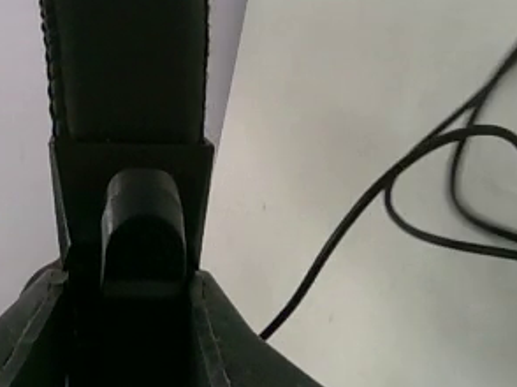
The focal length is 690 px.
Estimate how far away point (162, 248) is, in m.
0.12
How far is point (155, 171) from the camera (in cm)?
12.7
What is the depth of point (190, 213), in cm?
13.2
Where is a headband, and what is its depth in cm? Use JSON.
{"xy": [125, 16], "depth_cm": 12.7}
